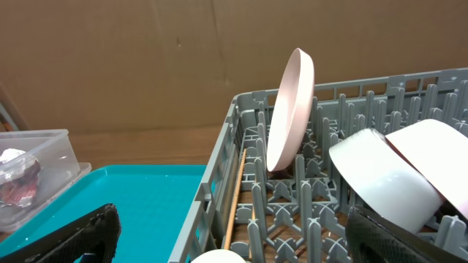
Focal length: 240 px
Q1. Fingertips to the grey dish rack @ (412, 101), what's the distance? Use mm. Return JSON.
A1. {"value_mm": 447}

